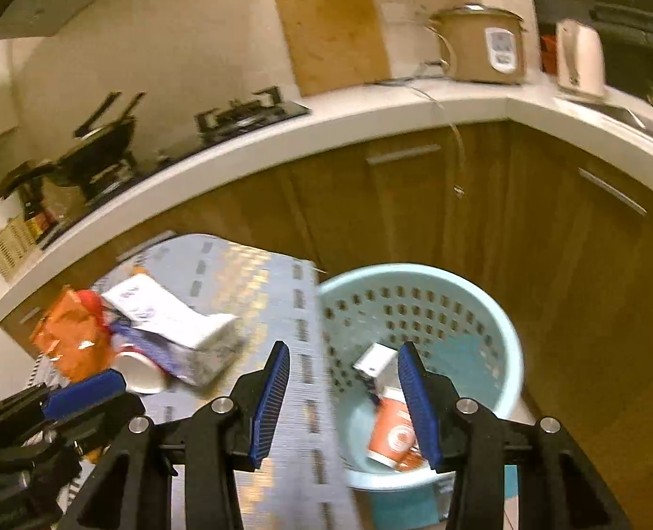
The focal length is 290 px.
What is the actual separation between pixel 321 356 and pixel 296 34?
0.963 m

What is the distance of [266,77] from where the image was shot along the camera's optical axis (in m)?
0.809

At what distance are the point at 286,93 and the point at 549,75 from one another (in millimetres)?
970

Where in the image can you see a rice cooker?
[481, 44]

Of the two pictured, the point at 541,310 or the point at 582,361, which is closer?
the point at 582,361

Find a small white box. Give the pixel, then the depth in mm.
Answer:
[373, 358], 413 mm

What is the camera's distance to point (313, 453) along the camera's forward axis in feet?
0.555

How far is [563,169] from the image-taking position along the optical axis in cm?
36.7

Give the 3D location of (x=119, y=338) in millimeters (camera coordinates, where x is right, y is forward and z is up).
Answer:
(-268, 295, -88)

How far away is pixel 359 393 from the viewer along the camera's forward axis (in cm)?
45.1

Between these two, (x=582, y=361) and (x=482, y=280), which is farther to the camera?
(x=482, y=280)

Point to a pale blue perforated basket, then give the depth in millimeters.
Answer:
[493,332], 270 millimeters

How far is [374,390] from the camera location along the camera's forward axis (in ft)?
1.345

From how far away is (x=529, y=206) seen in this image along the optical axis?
0.500 metres

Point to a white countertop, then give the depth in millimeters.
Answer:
[394,110], 415 millimeters

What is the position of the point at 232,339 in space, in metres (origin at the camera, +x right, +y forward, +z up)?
(-0.078, 0.227, -0.061)

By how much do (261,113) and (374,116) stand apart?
335 mm

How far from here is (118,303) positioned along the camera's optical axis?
209 mm

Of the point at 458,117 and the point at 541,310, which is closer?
the point at 458,117

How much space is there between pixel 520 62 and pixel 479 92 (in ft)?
0.896

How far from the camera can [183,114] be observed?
0.810 m

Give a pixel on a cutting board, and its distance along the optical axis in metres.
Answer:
(333, 34), 0.738 metres

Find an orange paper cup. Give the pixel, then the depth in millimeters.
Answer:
(394, 433), 364 millimeters
